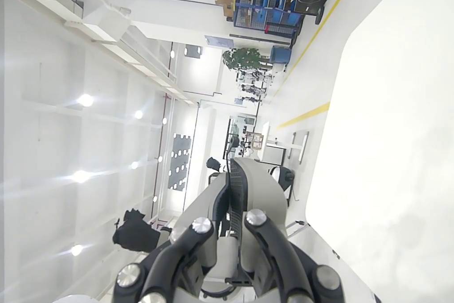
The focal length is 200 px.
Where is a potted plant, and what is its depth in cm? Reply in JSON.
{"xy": [246, 58], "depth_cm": 491.8}
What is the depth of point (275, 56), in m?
4.613
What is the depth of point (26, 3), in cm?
344.8
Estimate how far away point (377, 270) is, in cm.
32.6
